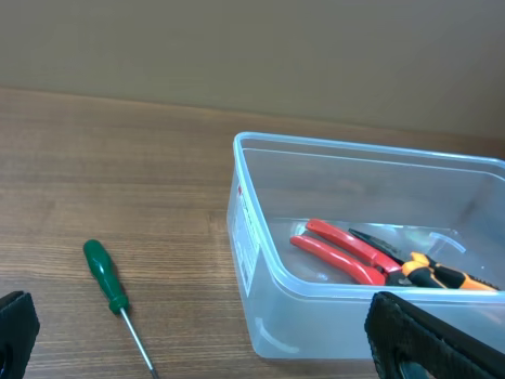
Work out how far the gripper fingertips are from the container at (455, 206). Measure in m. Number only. 0.427
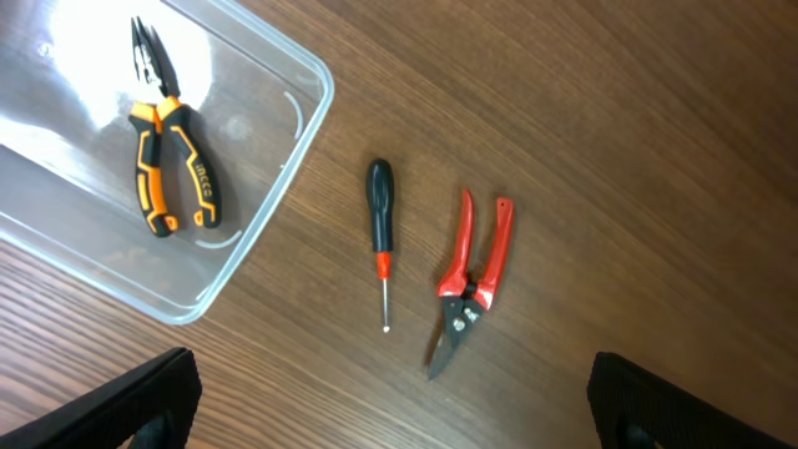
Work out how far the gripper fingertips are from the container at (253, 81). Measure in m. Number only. 0.295
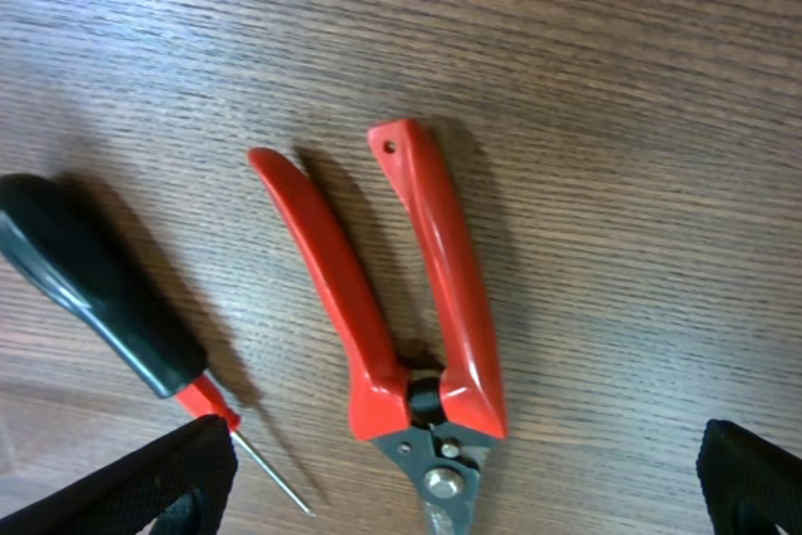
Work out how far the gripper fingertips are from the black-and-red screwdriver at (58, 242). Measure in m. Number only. 0.127
